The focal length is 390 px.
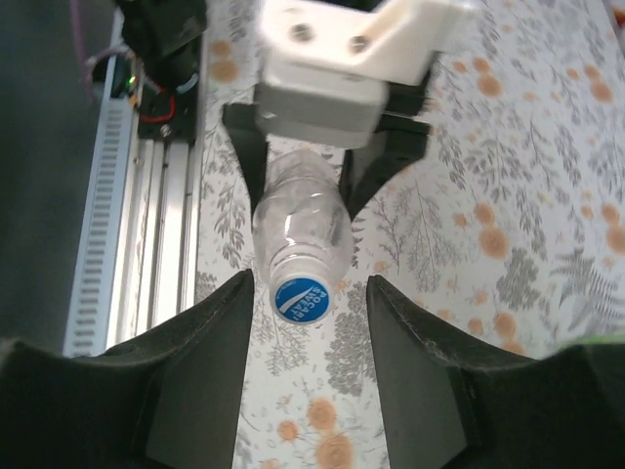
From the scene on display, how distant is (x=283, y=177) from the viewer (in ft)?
0.789

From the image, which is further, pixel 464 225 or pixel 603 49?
pixel 603 49

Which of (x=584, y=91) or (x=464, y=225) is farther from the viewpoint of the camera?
(x=584, y=91)

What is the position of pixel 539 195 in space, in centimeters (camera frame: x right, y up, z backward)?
(32.1, 5.3, -54.3)

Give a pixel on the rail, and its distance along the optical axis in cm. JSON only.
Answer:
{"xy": [127, 244], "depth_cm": 43.7}

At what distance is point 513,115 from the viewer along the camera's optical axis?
58.5cm

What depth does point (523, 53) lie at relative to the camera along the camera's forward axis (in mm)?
635

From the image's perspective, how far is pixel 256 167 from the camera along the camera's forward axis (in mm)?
222

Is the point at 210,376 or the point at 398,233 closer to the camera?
the point at 210,376

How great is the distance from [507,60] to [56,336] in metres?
0.739

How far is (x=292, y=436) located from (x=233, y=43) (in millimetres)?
518

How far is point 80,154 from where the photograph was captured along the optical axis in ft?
1.521

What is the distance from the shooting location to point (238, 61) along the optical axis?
543 mm

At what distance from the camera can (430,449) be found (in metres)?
0.073

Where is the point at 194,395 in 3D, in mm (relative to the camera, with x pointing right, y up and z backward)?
(-24, -32, -76)

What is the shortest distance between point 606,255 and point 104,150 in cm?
67.9

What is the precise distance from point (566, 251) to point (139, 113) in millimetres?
594

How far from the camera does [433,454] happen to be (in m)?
0.074
